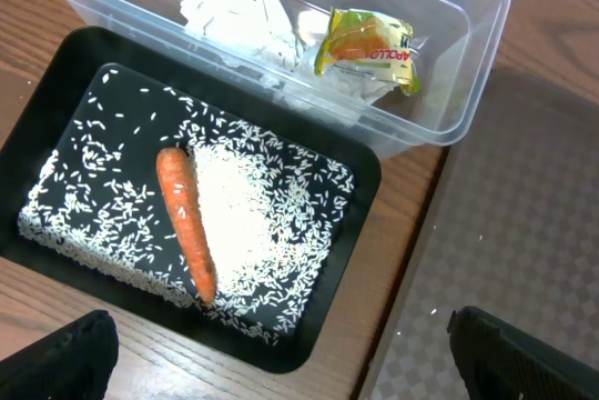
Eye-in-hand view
- camera image wise should i go up or down to be aiming at the black tray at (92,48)
- Needs to go up.
- Work out how far the gripper fingertips are from the carrot at (173,166). I need it in centimetres. Round it.
- Estimated at 22 cm.
- How far to the left or right of where the gripper is pointing is the black tray (centimetres)? Round it.
- Something like 16 cm left.
- Find the distance between the black tray and the camera. I need it in centimetres. Round it.
- 30 cm.
